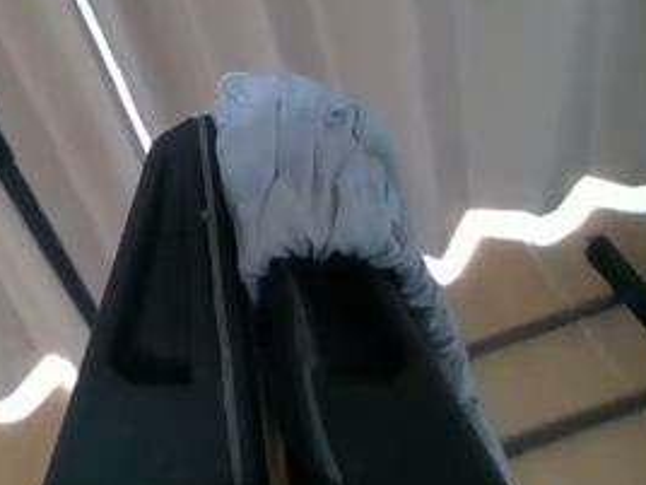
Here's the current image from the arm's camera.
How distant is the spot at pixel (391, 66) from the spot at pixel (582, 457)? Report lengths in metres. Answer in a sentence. The 3D distance between the spot at pixel (582, 457) and the spot at pixel (391, 66) comes to 0.6 metres.
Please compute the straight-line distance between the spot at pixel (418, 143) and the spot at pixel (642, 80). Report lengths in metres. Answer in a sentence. The vector from the spot at pixel (418, 143) to the spot at pixel (642, 80) has a length of 0.4 metres.
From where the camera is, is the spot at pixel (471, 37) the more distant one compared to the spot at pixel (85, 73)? yes
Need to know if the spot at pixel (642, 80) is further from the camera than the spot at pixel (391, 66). yes
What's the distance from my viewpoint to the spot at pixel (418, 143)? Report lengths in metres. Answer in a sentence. The estimated depth of the spot at pixel (418, 143) from the camera is 1.2 metres.
